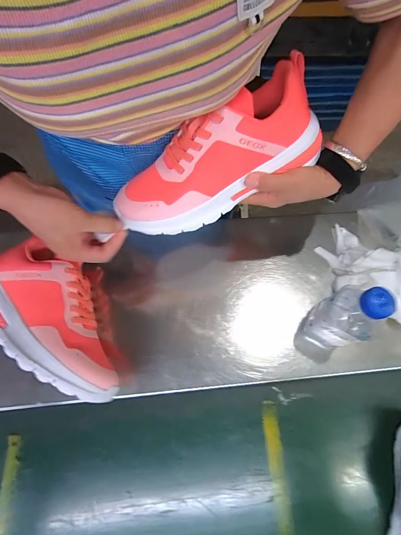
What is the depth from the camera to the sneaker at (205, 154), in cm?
34.4
